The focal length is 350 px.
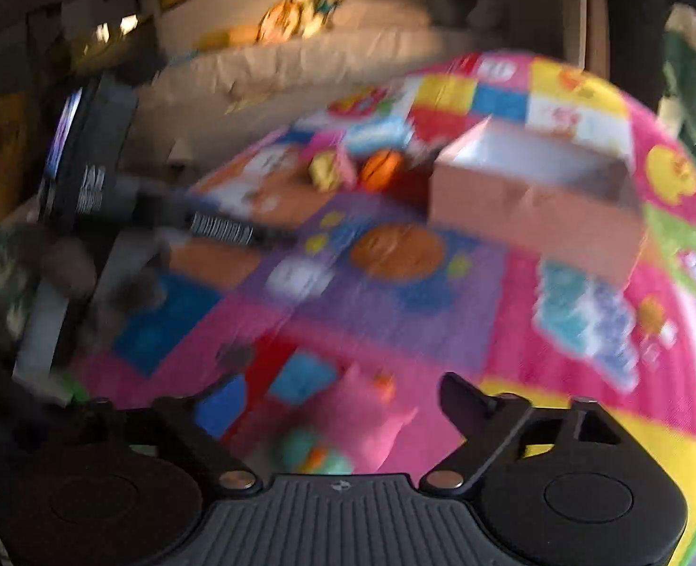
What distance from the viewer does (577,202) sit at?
0.762 feet

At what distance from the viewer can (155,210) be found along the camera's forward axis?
17.4 centimetres

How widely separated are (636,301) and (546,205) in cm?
12.2

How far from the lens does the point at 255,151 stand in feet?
1.765

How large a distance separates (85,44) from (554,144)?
3553mm

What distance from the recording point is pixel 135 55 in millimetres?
2042

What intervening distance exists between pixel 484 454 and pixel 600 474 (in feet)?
0.085

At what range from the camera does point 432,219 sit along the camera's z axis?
0.325 meters

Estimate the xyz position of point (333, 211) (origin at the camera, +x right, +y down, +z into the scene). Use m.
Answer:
(-0.015, -0.075, 0.370)

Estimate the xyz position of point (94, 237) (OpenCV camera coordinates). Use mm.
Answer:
(-144, -27, 162)

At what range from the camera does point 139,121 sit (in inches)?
65.94

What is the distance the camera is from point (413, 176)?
15.43 inches

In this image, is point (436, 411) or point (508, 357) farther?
point (508, 357)

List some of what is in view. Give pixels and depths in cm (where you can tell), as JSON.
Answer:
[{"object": "blurred pink toy", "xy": [364, 421]}, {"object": "pink box", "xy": [533, 199], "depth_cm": 25.4}]

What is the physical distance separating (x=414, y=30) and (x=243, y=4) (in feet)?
3.900

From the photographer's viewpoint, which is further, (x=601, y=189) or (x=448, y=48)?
(x=448, y=48)

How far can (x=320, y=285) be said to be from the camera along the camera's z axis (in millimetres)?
280

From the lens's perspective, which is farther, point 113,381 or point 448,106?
point 448,106
